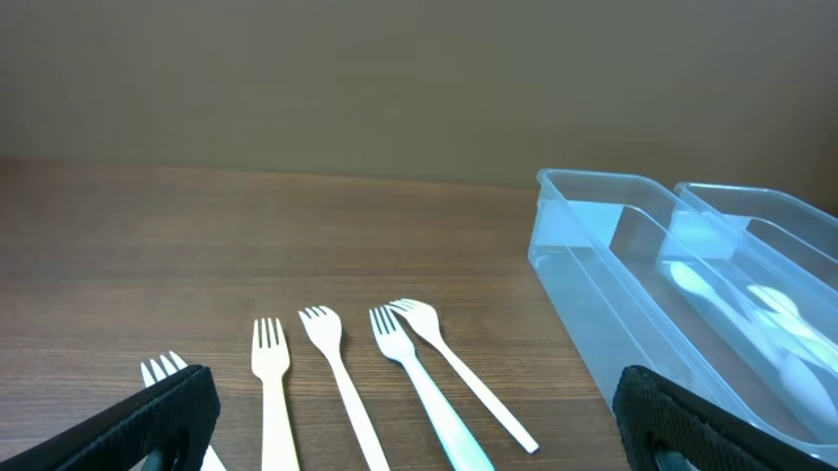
1. distance left right from fingers to the blue-handled fork seen at x=422, y=383, in centimeters?
right by 0.2 cm
2. In the approach direction, what's the distance between the fingertips and the blue-handled fork seen at x=422, y=383, in centimeters?
15.7 cm
